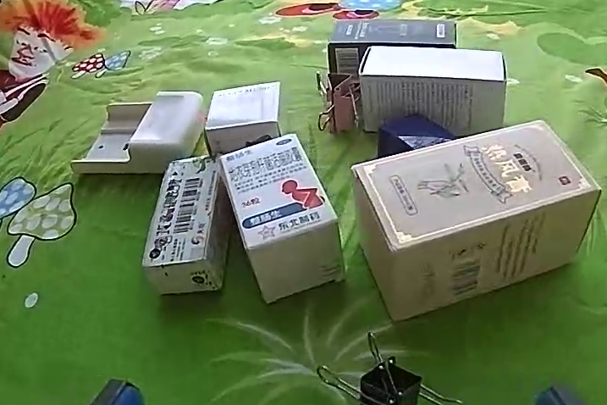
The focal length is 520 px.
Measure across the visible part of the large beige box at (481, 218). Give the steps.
True span ≈ 6.9 cm
Edge pixels: (457, 139), (503, 287)
Span in the image = √((503 − 457)² + (287 − 139)²) = 155 px
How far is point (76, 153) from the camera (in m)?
0.333
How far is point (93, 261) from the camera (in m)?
0.264
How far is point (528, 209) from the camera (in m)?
0.195
